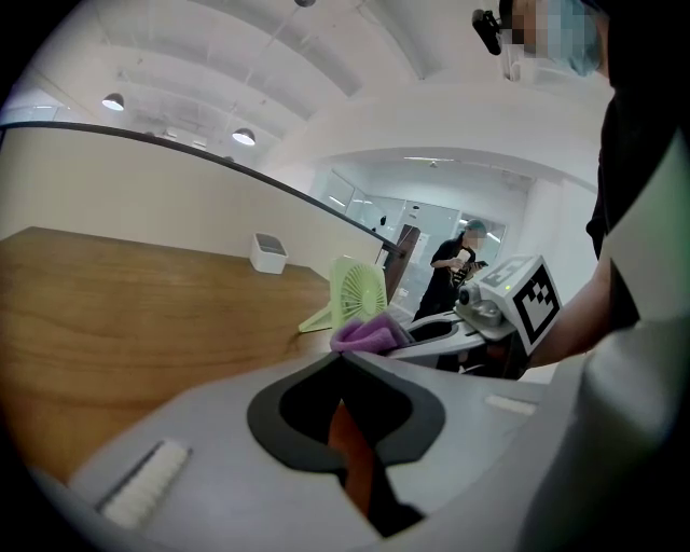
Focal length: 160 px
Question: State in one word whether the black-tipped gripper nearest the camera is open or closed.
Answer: Closed

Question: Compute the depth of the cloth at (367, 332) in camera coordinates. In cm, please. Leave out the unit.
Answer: 16.1

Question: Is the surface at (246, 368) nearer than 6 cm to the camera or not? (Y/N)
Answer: N

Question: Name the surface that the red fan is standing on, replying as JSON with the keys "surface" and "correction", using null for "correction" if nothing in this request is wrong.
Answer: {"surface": "wooden table", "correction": "The fan is light green, not red."}

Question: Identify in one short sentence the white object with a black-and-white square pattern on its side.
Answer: It is a boxy device with a fiducial marker, mounted on another hand-held gripper.

